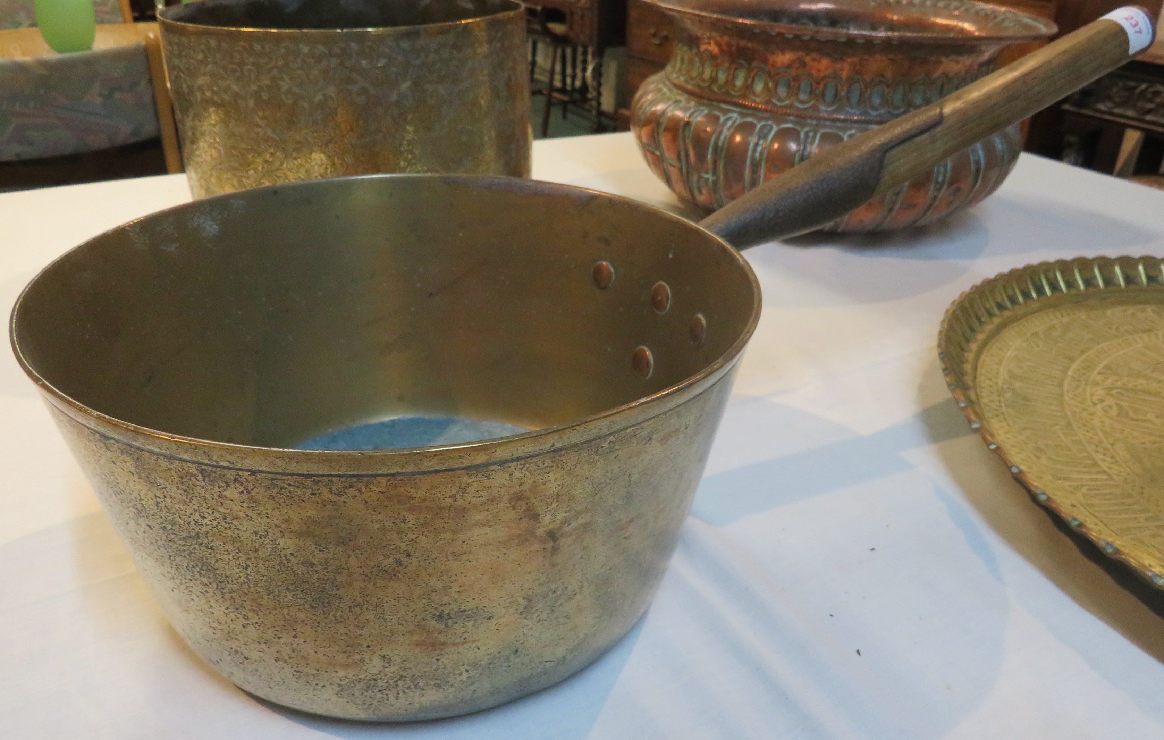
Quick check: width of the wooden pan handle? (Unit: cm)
Something like 2.5 cm.
